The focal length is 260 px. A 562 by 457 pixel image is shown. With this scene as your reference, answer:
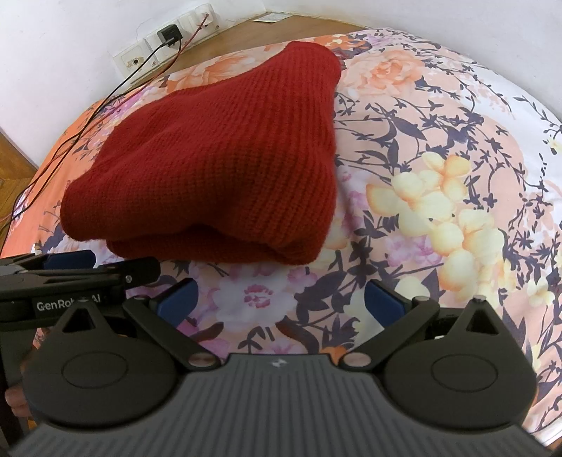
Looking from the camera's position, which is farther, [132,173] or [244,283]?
[244,283]

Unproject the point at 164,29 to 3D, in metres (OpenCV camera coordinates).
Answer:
(-0.265, -0.435, 0.434)

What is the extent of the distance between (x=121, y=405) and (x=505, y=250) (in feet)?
0.742

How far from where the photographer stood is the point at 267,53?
383 millimetres

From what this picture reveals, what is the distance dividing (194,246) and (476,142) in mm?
269

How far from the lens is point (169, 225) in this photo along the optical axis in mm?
152

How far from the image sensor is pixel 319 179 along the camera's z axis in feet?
0.425

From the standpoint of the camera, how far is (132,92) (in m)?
0.437

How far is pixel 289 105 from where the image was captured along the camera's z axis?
0.485ft

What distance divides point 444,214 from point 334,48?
0.333 metres

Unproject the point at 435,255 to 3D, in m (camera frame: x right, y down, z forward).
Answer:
(0.107, 0.023, 0.160)

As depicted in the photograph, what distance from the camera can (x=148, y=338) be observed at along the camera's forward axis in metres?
0.065

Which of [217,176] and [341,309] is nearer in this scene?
[217,176]

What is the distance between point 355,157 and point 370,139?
0.030 meters

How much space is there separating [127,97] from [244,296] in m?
0.494

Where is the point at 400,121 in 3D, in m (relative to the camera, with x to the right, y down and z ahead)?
(0.120, -0.102, 0.233)

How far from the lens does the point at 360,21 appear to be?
1.272 ft

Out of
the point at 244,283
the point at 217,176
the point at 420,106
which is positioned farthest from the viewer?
the point at 420,106

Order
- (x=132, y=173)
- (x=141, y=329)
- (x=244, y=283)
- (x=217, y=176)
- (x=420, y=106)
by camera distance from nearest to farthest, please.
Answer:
(x=141, y=329)
(x=217, y=176)
(x=132, y=173)
(x=244, y=283)
(x=420, y=106)

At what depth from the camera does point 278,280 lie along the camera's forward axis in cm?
18.3

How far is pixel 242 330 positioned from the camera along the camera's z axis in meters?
0.169

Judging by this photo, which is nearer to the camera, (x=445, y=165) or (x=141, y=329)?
(x=141, y=329)

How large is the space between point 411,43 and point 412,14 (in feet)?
0.215
